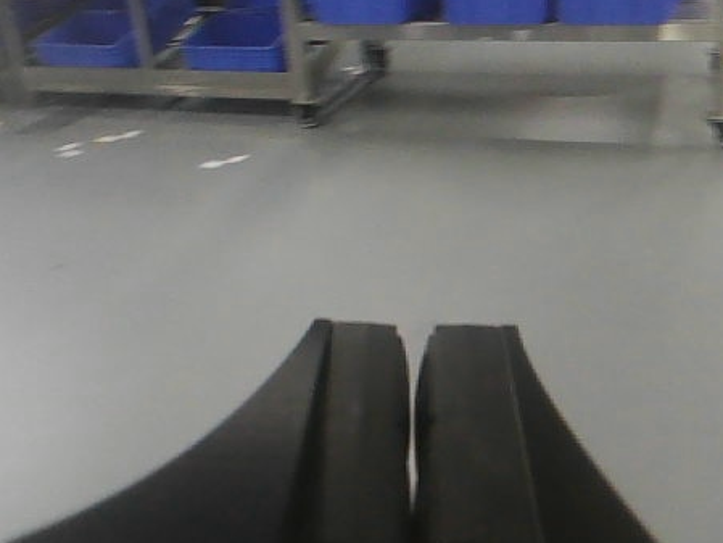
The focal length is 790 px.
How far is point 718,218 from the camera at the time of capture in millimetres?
1972

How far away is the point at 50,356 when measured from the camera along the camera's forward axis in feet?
5.963

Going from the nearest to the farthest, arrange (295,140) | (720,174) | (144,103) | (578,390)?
(578,390), (720,174), (295,140), (144,103)

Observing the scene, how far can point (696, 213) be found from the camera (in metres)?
2.010

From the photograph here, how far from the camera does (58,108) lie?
132.57 inches

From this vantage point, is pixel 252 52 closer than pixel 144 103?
Yes

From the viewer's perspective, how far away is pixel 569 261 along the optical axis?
188.1 centimetres

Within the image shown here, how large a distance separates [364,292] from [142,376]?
1.700 ft

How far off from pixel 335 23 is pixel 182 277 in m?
1.068

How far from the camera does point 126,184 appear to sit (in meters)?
2.599

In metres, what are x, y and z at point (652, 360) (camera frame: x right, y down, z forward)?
(0.564, 0.170, 1.548)

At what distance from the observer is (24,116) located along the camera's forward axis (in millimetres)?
3339

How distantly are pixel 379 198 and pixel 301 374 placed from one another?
7.231 feet

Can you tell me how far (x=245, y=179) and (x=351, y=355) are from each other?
2.460 m

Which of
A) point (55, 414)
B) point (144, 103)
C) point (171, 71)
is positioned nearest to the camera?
point (55, 414)

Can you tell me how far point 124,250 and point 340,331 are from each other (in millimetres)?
2179

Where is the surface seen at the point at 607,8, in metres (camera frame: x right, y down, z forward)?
(0.714, -0.759, 2.225)

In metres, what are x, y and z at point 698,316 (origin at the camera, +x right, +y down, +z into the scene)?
(0.697, 0.093, 1.647)

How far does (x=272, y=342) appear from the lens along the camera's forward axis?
68.96 inches

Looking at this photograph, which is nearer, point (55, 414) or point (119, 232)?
point (55, 414)

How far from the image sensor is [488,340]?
112 mm

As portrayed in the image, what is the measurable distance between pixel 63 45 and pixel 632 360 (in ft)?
8.484

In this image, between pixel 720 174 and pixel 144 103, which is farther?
pixel 144 103
